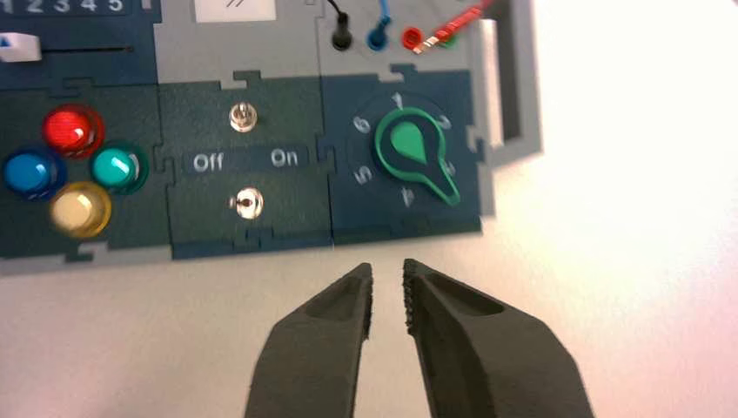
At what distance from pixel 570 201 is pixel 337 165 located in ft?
0.535

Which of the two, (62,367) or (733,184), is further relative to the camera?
(733,184)

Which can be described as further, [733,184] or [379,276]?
[733,184]

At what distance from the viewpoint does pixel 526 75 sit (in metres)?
0.247

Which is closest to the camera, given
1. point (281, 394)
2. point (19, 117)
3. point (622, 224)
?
point (281, 394)

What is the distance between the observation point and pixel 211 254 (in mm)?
229

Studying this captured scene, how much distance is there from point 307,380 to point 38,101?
0.840 feet

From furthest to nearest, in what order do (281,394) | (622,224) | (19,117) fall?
(622,224)
(19,117)
(281,394)

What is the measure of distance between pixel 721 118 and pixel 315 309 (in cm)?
34.3

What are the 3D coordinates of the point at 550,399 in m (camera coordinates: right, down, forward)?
(0.035, 0.037, 0.070)

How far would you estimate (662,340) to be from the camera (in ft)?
0.893

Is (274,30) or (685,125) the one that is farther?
(685,125)

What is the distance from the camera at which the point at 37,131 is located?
0.718 feet

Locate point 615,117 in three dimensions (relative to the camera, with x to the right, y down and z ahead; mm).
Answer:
(177, -64, 261)

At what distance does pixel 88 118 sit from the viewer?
0.712ft

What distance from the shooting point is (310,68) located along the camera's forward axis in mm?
234

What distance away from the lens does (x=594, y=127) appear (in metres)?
0.258

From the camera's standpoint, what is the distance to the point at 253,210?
231 millimetres

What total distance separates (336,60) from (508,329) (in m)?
0.203

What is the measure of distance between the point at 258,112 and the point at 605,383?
30.6 cm

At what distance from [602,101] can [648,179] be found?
0.066 metres

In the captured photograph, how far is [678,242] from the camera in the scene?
270 mm

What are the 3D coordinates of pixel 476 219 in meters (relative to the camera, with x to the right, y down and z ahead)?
(0.072, 0.009, 0.245)
